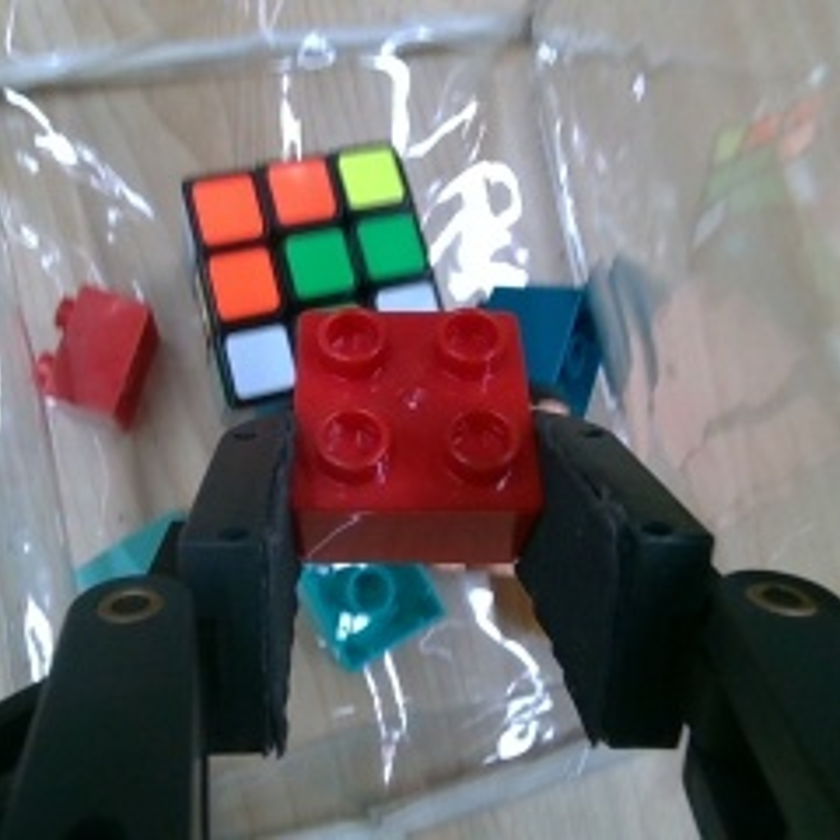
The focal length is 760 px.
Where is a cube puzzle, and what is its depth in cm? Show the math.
Position in the image: (306, 236)
Edges: (204, 297), (421, 242)
Apparent size = √((421 − 204)² + (297 − 242)²) = 224 px
Actual size ≈ 5.4 cm
Depth = focal length × actual size ÷ apparent size = 760 × 5.4 ÷ 224 = 18.3 cm
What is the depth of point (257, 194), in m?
0.180
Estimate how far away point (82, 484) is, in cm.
21.9
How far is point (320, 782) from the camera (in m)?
0.217
